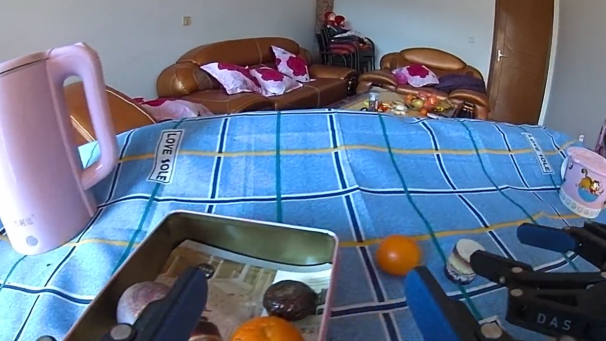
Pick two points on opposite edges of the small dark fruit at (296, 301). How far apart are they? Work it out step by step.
Physical span ~ 3.7 cm
Edge pixels: (265, 293), (316, 307)
Span in the image = sqrt((316 - 265)**2 + (307 - 293)**2) = 53 px
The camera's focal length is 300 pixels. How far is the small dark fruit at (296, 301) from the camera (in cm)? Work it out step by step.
Distance from the camera = focal length * physical span / span in the image = 300 * 3.7 / 53 = 20.9 cm
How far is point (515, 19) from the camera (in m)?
2.788
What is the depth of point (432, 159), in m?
0.405
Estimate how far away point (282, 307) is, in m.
0.188
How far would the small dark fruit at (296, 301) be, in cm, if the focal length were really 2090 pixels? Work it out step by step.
Distance from the camera = focal length * physical span / span in the image = 2090 * 3.7 / 53 = 145.9 cm
